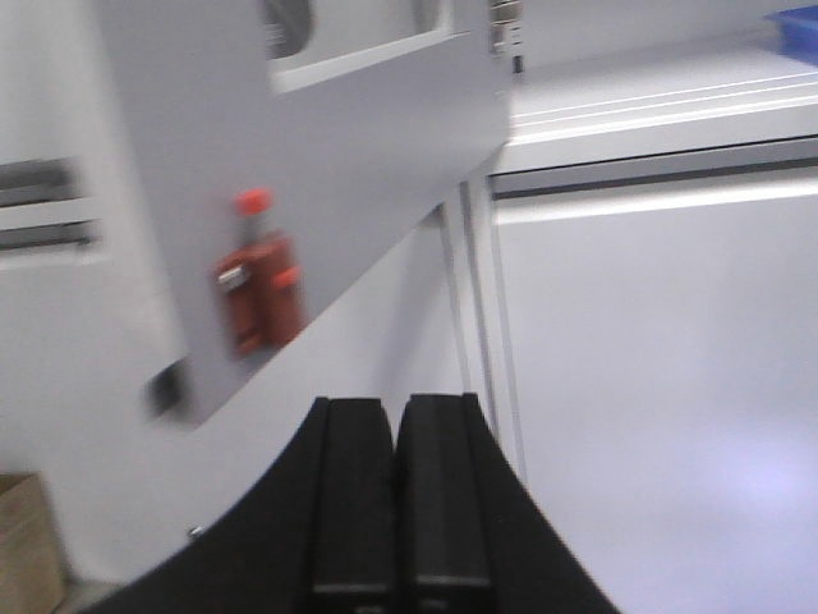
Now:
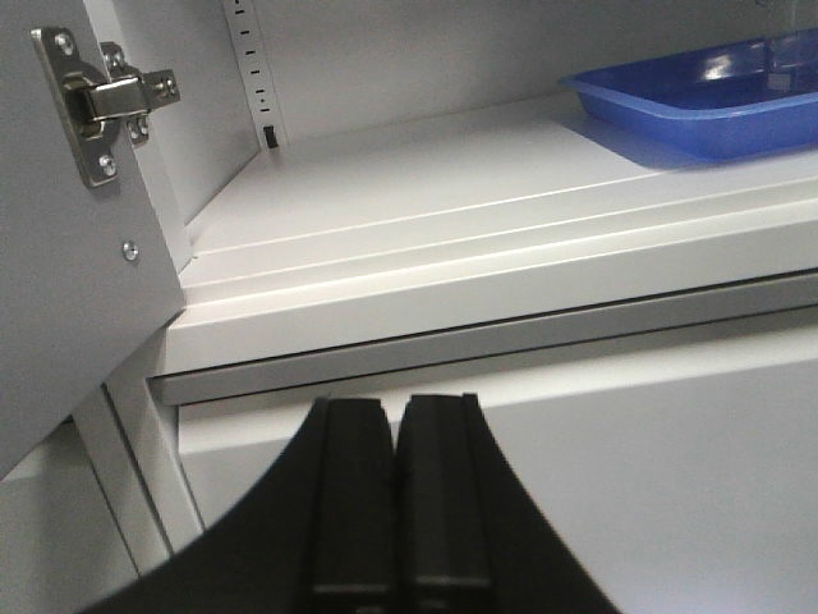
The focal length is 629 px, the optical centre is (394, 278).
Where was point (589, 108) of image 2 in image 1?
[785, 34]
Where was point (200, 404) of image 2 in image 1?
[512, 194]
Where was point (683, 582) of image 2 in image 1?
[812, 339]
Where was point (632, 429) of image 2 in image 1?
[787, 224]
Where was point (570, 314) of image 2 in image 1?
[755, 146]
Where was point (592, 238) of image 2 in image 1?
[775, 101]
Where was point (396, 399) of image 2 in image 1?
[633, 198]
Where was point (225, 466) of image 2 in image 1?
[522, 233]
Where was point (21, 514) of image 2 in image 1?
[400, 255]
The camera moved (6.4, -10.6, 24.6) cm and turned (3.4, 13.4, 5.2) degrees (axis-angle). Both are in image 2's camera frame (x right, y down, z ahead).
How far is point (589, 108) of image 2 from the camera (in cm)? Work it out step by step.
Match in image 1: (785, 34)
Lens distortion: small
Corrected for the turn = (785, 34) rotated by (-3.4, -13.4, -5.2) degrees = (580, 74)
Shift in y = 74 − 108 = -34 px
Pixels from centre = 74 − 278 = -204 px
Depth = (focal length × move down − pixels from centre × move ahead) ÷ shift = (629 × (-10.6) − (-204) × 24.6) ÷ (-34) = (-6667.4 − (-5018.4)) ÷ (-34) = -1649 ÷ (-34) = 48.5 cm
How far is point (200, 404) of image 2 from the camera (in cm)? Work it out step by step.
Match in image 1: (512, 194)
Lens distortion: small
Corrected for the turn = (512, 194) rotated by (-3.4, -13.4, -5.2) degrees = (357, 229)
Shift in y = 229 − 404 = -175 px
Pixels from centre = 229 − 278 = -49 px
Depth = (focal length × move down − pixels from centre × move ahead) ÷ shift = (629 × (-10.6) − (-49) × 24.6) ÷ (-175) = (-6667.4 − (-1205.4)) ÷ (-175) = -5462 ÷ (-175) = 31.2 cm
